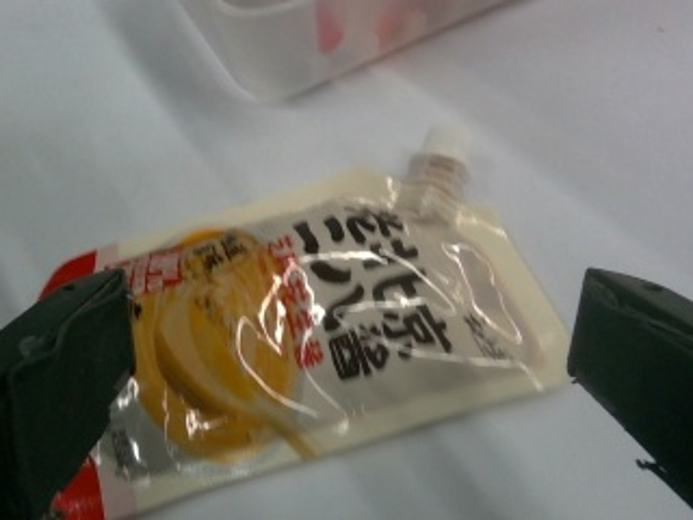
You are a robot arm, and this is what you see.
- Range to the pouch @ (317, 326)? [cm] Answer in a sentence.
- The camera is separated from the pouch @ (317, 326) by 14 cm.
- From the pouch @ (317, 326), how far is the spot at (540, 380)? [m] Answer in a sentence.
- The pouch @ (317, 326) and the spot at (540, 380) sit about 0.06 m from each other.
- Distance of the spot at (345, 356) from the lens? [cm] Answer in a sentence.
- The spot at (345, 356) has a depth from the camera of 14 cm.
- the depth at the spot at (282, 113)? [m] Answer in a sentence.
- The distance between the lens and the spot at (282, 113) is 0.21 m.
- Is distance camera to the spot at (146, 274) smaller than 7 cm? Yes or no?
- no
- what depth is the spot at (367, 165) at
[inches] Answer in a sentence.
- From the viewpoint of this photo, the spot at (367, 165) is 8 in away.
